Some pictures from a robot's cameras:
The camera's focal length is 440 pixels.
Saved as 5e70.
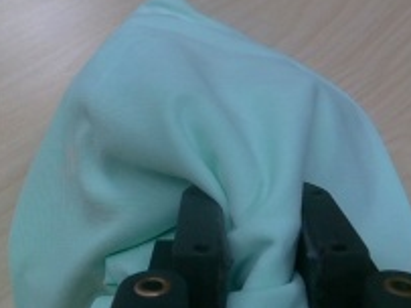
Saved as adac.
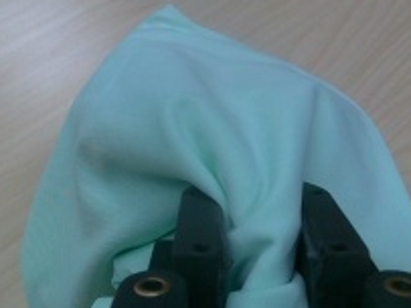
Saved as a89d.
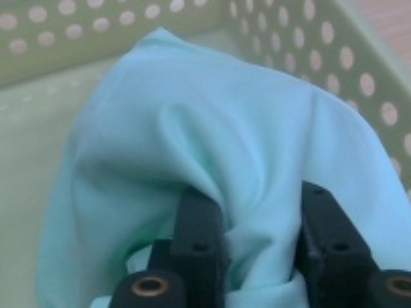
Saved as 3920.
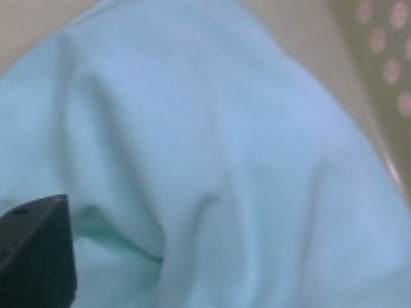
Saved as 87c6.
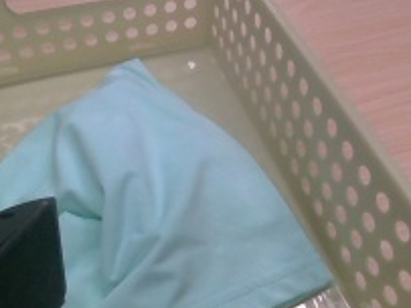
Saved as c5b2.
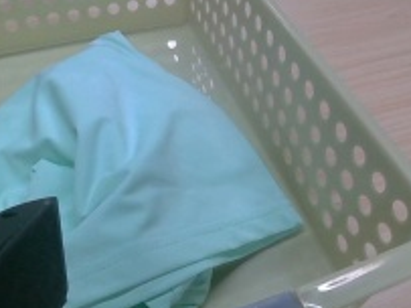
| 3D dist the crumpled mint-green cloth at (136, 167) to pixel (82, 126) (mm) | 39 |
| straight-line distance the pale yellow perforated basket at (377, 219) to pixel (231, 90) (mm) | 155 |
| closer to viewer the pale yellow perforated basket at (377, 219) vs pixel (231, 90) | pale yellow perforated basket at (377, 219) |
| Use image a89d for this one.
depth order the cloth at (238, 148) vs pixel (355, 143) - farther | pixel (355, 143) |
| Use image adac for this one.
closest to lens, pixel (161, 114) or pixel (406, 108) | pixel (161, 114) |
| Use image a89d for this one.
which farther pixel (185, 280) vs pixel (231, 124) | pixel (231, 124) |
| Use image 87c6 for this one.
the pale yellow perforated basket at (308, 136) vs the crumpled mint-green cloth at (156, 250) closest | crumpled mint-green cloth |
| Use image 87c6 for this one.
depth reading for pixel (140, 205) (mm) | 210 |
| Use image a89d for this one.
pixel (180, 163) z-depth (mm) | 96 |
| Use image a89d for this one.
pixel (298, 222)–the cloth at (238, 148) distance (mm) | 22 |
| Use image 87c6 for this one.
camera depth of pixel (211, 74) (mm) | 335 |
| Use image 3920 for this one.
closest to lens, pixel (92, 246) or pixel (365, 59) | pixel (92, 246) |
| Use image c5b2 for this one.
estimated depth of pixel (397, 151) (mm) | 171 |
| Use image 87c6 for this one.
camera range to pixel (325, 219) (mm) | 234 |
